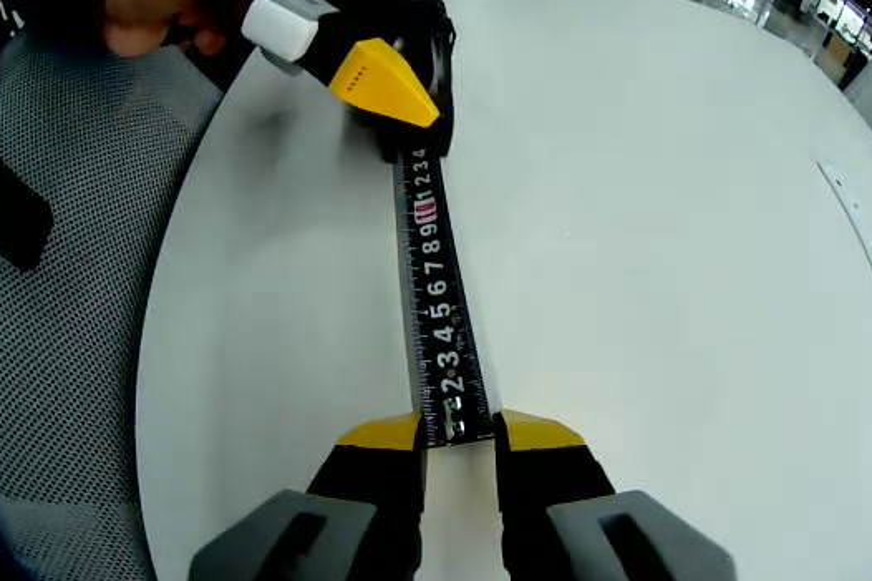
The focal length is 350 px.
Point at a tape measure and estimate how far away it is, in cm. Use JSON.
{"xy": [443, 354], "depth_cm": 12.4}
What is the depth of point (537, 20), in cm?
30.0
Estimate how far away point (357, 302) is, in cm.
15.2
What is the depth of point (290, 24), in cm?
11.4
